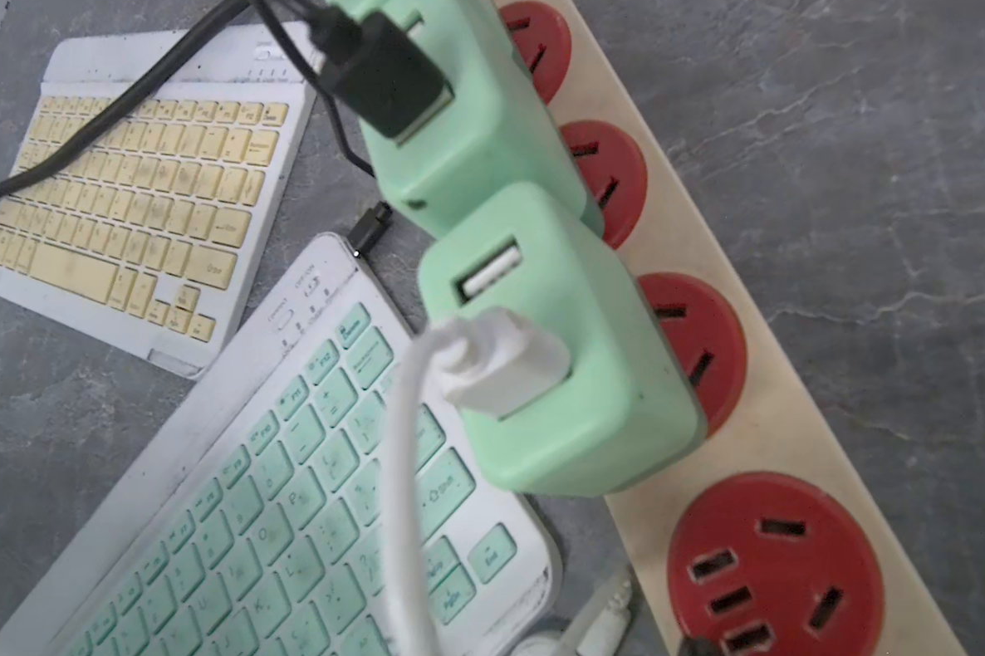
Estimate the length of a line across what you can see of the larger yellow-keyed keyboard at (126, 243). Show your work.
Actual size ≈ 12.2 cm
Edge pixels: (89, 333), (195, 84)
Size in the image = √((195 - 89)² + (333 - 84)²) = 271 px
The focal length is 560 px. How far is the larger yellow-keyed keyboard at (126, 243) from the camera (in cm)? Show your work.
Distance from the camera = focal length · actual size / size in the image = 560 · 12.2 / 271 = 25.2 cm
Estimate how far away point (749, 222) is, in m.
0.146
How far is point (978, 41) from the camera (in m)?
0.132
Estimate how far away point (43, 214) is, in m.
0.308
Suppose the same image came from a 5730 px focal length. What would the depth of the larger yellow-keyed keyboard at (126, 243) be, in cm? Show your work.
Distance from the camera = focal length · actual size / size in the image = 5730 · 12.2 / 271 = 258.0 cm
